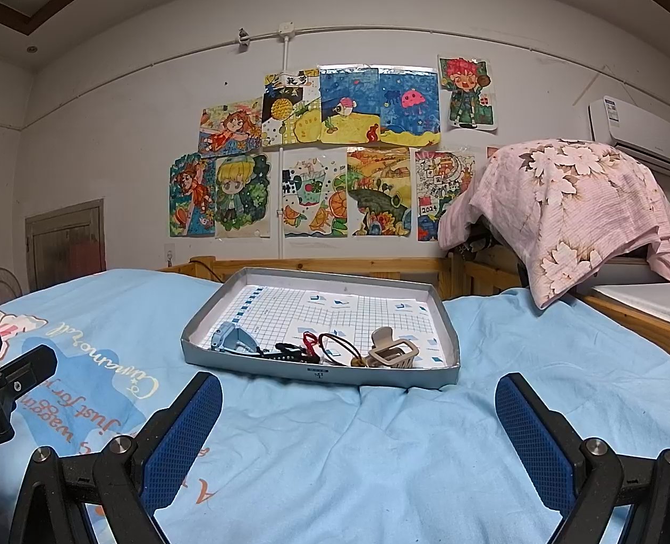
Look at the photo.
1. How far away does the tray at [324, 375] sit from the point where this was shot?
about 35.9cm
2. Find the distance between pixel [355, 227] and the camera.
about 130.4cm
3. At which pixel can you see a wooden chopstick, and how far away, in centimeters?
wooden chopstick not visible
